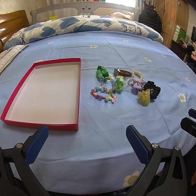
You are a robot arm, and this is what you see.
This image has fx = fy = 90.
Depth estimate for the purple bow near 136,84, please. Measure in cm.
around 26.2 centimetres
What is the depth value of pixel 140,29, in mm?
around 794 millimetres
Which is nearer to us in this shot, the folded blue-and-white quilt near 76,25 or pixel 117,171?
pixel 117,171
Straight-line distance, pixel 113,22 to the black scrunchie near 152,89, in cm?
around 91.5 centimetres
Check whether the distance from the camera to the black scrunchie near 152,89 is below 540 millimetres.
yes
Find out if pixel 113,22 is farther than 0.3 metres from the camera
yes
